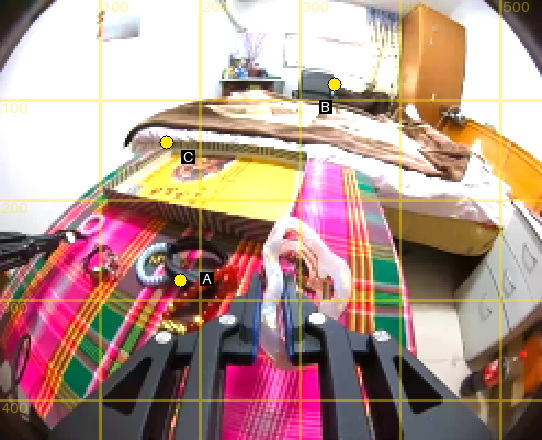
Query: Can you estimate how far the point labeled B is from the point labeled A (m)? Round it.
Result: 2.9
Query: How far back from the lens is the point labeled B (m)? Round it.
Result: 2.2
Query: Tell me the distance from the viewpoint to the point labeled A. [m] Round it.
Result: 0.2
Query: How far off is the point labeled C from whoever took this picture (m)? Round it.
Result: 0.7
